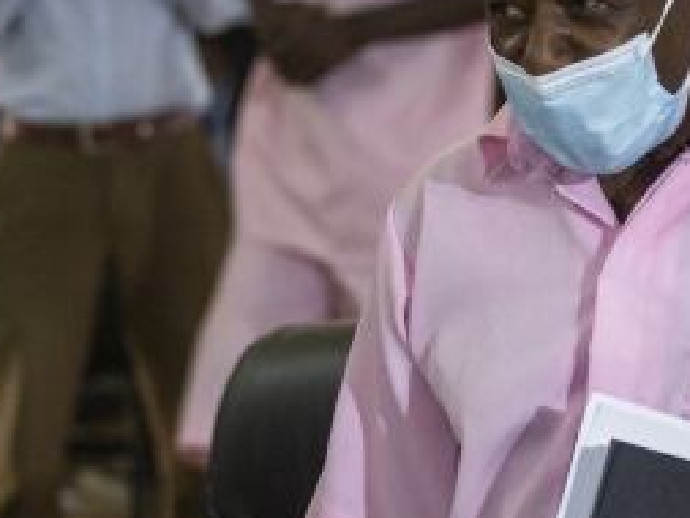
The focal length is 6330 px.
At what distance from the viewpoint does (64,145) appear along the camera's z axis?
9.47 metres

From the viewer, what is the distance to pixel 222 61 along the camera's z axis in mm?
13828

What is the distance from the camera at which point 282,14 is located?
8762mm

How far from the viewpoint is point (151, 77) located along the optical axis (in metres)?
9.58

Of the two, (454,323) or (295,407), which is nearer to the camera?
(454,323)

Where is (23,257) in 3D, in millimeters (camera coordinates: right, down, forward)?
(-476, -2, 9393)

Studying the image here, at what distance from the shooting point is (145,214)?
9.54 metres

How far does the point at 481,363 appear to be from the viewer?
13.1 ft

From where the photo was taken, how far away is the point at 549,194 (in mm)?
4057

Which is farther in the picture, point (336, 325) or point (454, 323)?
point (336, 325)

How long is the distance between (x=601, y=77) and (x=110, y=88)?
5.73 meters

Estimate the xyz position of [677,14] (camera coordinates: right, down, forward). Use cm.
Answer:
(21, -15, 391)

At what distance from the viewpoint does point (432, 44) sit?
8.87 metres

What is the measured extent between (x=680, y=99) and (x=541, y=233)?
15 centimetres

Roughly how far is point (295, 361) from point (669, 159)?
1.53m

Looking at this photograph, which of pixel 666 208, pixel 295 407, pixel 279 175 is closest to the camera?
pixel 666 208

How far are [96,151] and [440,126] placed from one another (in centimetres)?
74

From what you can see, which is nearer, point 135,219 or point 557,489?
point 557,489

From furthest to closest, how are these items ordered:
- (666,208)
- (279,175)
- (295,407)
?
(279,175) → (295,407) → (666,208)

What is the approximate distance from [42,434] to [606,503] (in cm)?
572

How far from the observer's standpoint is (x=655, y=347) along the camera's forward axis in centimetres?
390

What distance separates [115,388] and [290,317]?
3725mm

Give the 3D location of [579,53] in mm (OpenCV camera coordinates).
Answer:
(142, -125, 3829)
